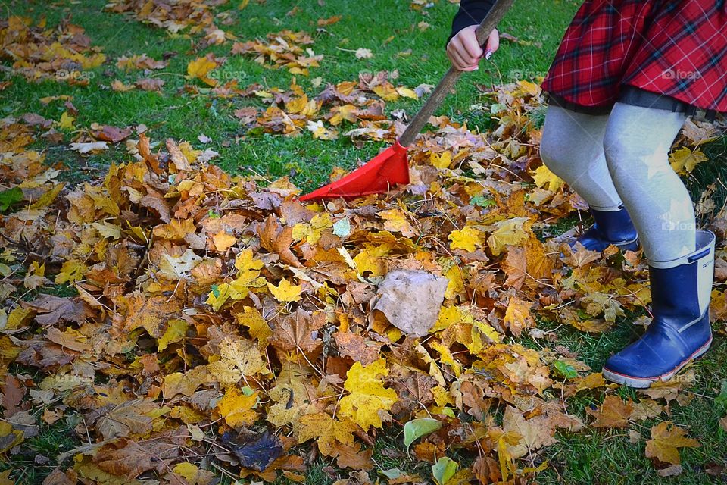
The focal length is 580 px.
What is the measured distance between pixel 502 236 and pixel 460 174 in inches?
26.2

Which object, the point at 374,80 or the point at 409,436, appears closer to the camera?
the point at 409,436

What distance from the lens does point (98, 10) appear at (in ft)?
16.0

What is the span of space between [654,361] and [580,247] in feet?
1.77

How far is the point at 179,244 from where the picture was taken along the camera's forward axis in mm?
2096

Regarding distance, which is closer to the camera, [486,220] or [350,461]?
[350,461]

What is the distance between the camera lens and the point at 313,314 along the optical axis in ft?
5.66

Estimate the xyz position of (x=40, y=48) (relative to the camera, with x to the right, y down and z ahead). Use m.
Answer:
(-2.25, -1.35, 4.03)

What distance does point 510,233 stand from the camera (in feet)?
6.78

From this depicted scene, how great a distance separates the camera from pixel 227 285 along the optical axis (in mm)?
1783

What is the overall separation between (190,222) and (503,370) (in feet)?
3.97

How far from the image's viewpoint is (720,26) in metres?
1.36

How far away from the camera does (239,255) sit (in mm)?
1931

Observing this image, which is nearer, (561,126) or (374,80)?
(561,126)

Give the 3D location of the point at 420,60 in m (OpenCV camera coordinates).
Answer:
(0.38, -1.22, 3.88)

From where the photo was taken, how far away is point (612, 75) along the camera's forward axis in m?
1.52

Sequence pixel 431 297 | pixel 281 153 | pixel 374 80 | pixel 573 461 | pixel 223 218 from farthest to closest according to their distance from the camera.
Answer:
pixel 374 80, pixel 281 153, pixel 223 218, pixel 431 297, pixel 573 461

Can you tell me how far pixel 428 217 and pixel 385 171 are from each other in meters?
0.28

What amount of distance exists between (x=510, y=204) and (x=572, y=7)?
9.57 ft

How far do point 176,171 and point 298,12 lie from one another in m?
2.70

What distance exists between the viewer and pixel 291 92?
346cm

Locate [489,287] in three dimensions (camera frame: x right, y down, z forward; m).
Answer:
(0.42, 0.15, 1.93)

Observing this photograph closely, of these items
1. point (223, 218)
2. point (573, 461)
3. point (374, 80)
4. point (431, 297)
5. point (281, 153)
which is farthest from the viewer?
point (374, 80)
